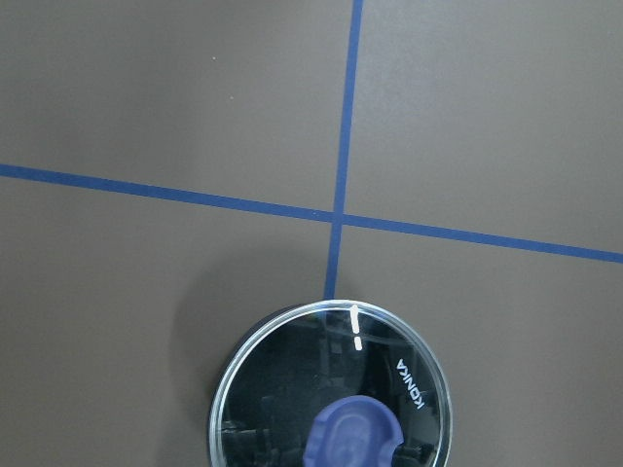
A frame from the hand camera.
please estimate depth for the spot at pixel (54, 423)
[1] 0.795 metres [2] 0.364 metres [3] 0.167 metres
[2]
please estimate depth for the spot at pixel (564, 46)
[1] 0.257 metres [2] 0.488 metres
[2]
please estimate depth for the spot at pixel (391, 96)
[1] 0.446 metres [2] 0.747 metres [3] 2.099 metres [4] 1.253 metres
[1]
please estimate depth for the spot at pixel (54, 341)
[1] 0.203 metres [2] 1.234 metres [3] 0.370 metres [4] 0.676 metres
[3]
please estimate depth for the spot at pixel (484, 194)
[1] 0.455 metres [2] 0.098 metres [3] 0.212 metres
[1]
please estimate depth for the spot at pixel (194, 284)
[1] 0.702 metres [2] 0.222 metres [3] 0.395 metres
[3]
